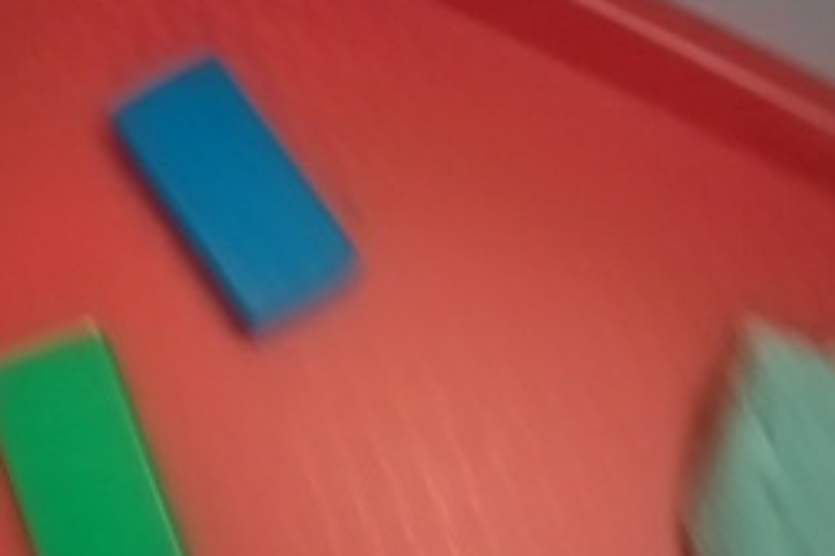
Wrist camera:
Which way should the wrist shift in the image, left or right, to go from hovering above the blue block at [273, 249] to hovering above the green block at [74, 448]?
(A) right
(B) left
(B)
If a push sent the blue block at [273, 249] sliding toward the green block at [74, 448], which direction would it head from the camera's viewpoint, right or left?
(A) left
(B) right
(A)
